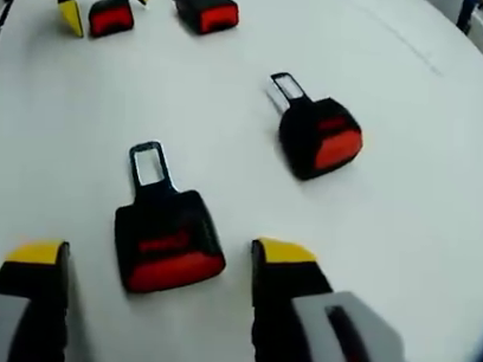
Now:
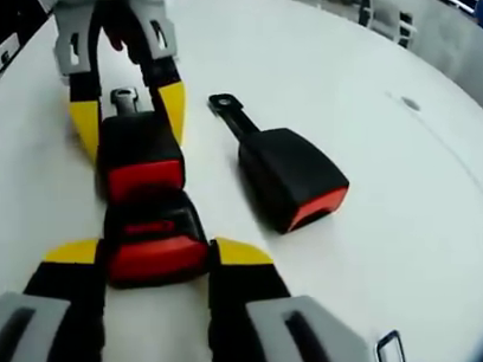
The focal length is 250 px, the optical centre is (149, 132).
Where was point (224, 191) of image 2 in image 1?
[169, 25]
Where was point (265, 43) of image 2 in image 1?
out of view
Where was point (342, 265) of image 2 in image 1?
[248, 50]
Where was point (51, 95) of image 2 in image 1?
[54, 10]
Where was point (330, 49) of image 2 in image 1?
out of view
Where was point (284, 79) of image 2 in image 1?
out of view
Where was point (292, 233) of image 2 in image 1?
[211, 37]
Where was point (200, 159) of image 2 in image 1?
[155, 15]
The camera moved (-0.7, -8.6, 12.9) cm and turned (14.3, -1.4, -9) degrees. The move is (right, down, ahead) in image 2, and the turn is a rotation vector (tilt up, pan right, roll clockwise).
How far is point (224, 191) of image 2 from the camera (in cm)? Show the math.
In image 1: (169, 25)
Lens distortion: too large to triangulate
Estimated depth ≈ 15.6 cm
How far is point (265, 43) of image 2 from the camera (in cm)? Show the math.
In image 1: out of view, so can't triangulate
Estimated depth ≈ 39.7 cm
